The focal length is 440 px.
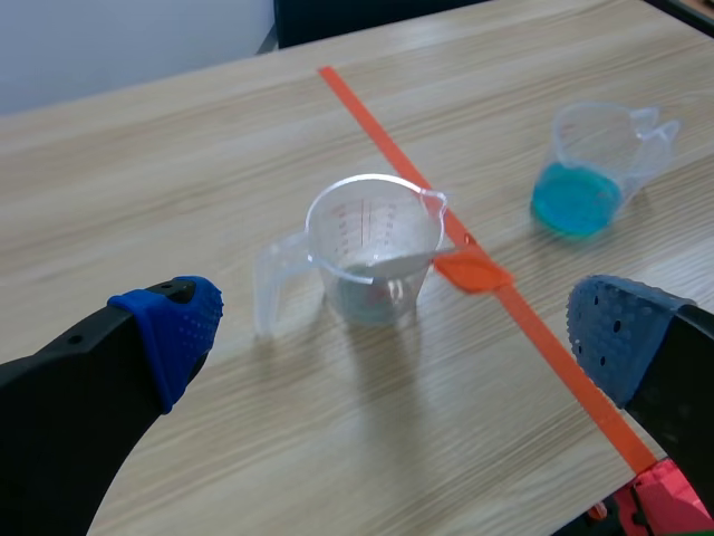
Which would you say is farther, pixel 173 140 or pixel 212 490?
pixel 173 140

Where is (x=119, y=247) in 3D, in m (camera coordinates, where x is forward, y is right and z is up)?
(0.387, -0.214, 0.026)

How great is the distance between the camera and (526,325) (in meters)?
0.352

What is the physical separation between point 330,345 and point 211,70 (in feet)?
1.350

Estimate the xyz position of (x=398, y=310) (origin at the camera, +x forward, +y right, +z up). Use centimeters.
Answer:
(33.6, 2.9, -2.6)

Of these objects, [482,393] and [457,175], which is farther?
[457,175]

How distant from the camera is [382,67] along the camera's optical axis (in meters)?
0.560

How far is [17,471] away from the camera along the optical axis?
0.063 m

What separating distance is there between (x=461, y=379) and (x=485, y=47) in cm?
48.5

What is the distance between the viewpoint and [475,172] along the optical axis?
453 millimetres

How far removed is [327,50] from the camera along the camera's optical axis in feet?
1.908

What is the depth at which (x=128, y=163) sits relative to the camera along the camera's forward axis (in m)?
0.449

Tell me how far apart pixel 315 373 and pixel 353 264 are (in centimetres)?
10.3

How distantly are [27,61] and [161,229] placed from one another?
24.39 inches

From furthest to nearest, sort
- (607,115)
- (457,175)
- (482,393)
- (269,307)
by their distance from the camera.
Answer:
(457,175) → (607,115) → (269,307) → (482,393)

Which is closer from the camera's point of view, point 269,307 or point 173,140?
point 269,307

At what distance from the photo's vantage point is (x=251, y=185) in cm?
43.5

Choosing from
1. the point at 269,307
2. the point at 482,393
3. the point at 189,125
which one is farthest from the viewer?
the point at 189,125

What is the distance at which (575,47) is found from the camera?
1.973 feet

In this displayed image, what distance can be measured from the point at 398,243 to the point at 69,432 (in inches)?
12.11

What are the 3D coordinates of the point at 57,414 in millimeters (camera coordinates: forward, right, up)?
(68, -48, -22)

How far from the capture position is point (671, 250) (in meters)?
0.400

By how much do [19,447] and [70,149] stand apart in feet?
1.641
